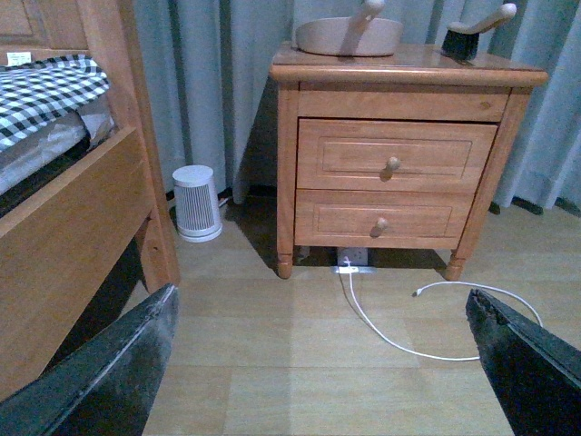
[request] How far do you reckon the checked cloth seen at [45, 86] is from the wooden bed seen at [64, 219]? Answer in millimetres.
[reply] ~175 mm
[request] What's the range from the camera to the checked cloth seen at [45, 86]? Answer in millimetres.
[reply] ~456 mm
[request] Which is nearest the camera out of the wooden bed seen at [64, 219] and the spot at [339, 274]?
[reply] the wooden bed seen at [64, 219]
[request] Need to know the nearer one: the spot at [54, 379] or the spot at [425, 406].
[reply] the spot at [54, 379]
